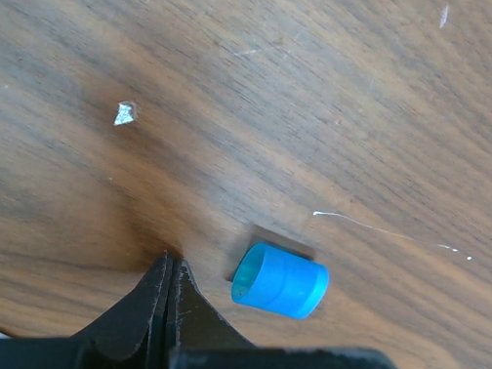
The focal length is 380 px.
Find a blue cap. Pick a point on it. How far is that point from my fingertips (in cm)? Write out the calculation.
Where the fingertips would meet: pixel (172, 268), depth ≈ 14.8 cm
Blue cap: pixel (280, 280), depth ≈ 14.2 cm
Ahead = object depth - fingertip depth = 14.2 - 14.8 = -0.6 cm
Right of the fingertips ≈ 4.1 cm
Down from the fingertips ≈ 0.4 cm
Total distance = sqrt(ahead^2 + right^2 + down^2) = sqrt((-0.6)^2 + 4.1^2 + 0.4^2) = 4.2 cm
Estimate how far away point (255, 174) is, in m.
0.140
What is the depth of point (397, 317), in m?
0.178
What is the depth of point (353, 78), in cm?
12.9
